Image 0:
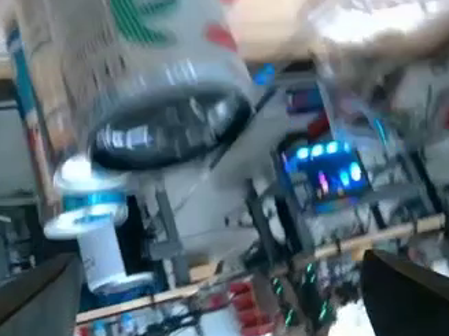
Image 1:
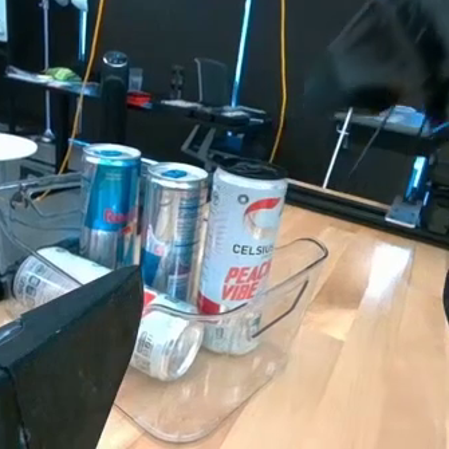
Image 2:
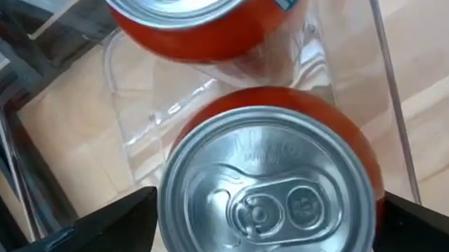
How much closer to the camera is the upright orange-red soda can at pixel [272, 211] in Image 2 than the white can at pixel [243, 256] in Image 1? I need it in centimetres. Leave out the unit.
24.3
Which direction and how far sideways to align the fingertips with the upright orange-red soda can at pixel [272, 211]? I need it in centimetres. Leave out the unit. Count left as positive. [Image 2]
-0.4
